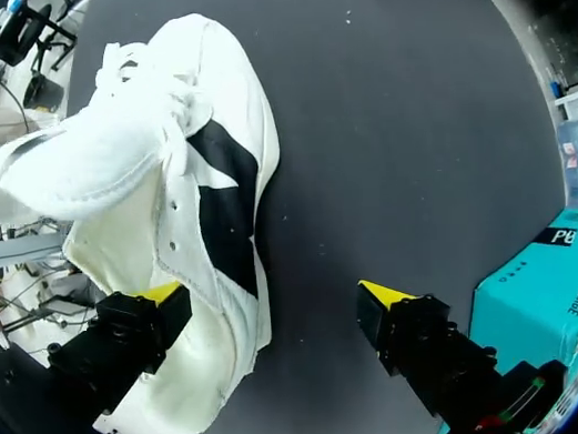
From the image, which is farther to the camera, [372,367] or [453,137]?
[372,367]

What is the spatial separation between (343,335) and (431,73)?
0.263 m

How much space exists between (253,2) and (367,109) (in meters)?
0.164

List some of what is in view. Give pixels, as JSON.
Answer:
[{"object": "shoebox", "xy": [545, 285]}, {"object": "shoe", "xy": [174, 185]}]

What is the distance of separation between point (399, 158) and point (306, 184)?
8.3cm

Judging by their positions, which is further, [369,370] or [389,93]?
[369,370]

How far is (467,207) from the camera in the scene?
0.179 m

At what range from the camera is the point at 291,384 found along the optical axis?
198 millimetres

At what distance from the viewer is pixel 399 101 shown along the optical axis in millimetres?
172

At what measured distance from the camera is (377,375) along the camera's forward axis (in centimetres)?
19.6

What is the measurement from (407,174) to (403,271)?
3.25 inches

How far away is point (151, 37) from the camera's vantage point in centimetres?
16.7

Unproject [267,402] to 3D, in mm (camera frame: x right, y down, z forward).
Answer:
(-19, 208, 202)

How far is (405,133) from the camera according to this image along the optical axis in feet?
0.573

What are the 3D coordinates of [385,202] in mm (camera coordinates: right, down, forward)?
(79, -11, 180)

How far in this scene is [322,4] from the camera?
16.3 centimetres

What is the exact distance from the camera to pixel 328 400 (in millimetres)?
200
